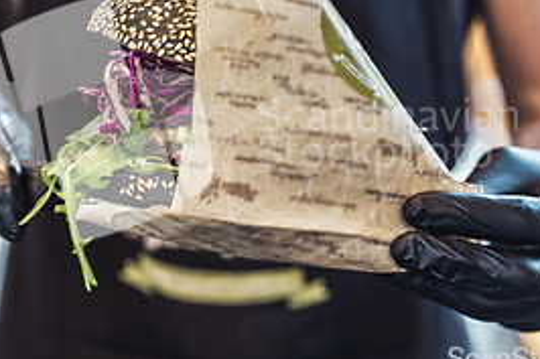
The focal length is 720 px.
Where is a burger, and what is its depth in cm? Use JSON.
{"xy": [132, 106], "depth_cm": 32.3}
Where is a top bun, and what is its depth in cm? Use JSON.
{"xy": [153, 17], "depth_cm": 31.9}
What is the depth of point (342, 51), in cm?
30.1
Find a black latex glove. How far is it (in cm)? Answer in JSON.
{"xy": [520, 240], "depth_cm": 33.3}
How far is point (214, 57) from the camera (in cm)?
28.6
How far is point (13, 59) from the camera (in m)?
0.45
